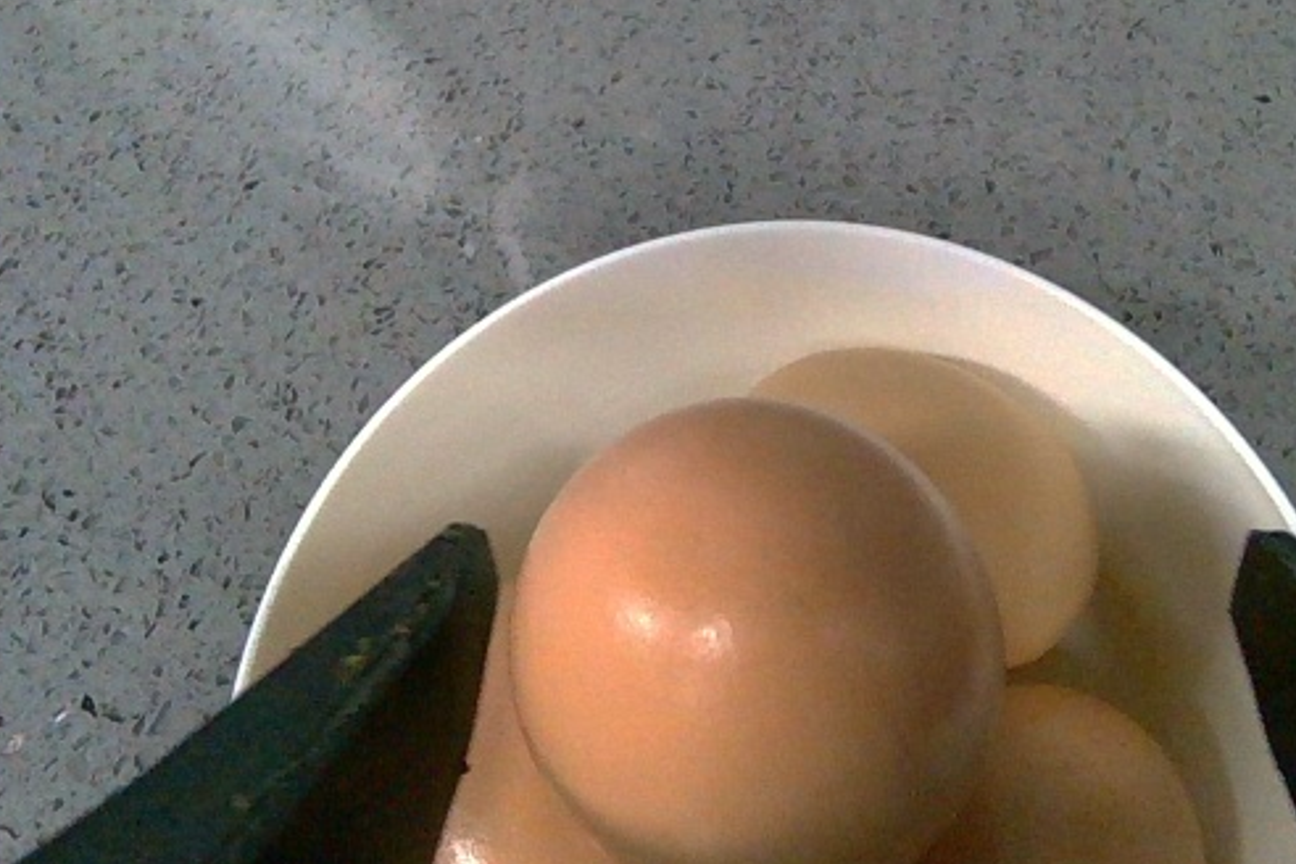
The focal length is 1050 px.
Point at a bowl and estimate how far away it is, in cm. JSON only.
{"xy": [675, 322], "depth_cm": 14.0}
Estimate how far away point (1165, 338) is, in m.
0.179
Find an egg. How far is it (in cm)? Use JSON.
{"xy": [757, 628], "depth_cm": 7.7}
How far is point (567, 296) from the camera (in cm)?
13.3
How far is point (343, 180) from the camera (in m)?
0.208
